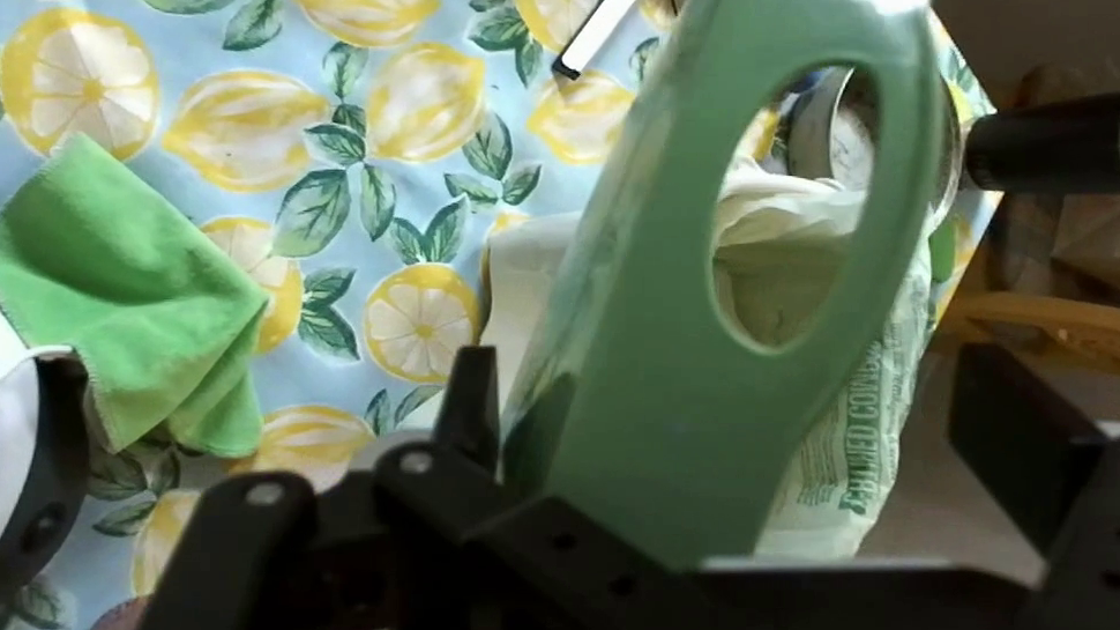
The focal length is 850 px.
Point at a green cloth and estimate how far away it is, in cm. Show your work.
Position in the image: (114, 295)
Edges: (12, 196), (257, 441)
Size in pixels = √((257 - 12)² + (441 - 196)²) = 346 px
Actual size ≈ 16.9 cm
Depth = focal length · actual size / size in pixels = 850 · 16.9 / 346 = 41.5 cm
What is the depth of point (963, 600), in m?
0.088
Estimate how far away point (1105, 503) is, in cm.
9.4
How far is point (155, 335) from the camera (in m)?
0.397
